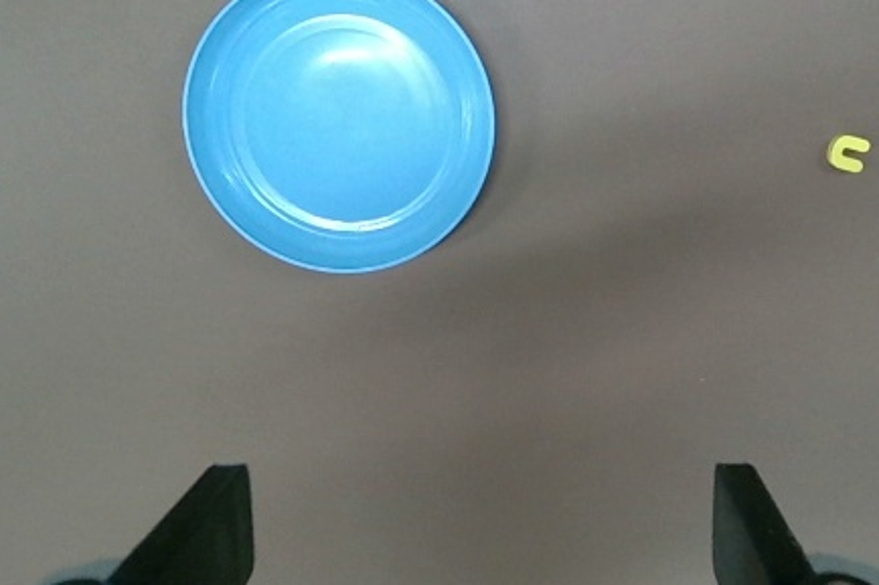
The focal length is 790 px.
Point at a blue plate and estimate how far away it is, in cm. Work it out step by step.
Location: (337, 100)
Endpoints: (185, 118), (493, 118)
Apparent size = 493 - 185 = 308 px
Actual size ≈ 19.7 cm
Depth = focal length * actual size / apparent size = 790 * 19.7 / 308 = 50.5 cm
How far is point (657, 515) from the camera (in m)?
0.582
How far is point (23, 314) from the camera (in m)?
0.547
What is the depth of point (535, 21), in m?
0.511
